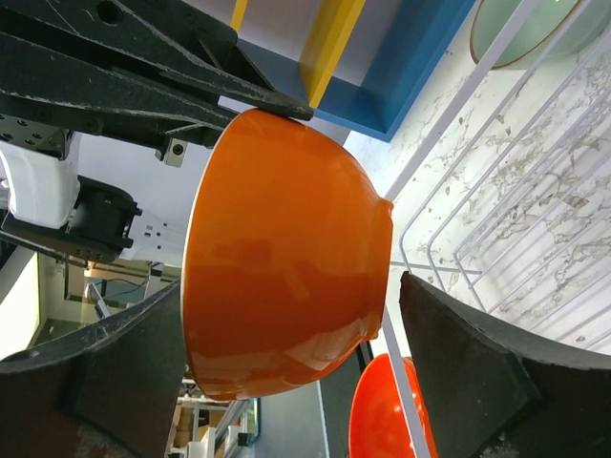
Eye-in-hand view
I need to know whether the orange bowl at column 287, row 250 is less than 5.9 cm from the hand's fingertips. Yes.
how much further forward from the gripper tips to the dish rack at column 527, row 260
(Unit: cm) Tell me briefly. 10.1 cm.
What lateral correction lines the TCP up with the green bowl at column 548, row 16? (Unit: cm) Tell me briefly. 23.7 cm to the right, more or less.
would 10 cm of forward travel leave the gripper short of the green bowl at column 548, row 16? Yes.
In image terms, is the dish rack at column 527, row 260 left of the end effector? No.
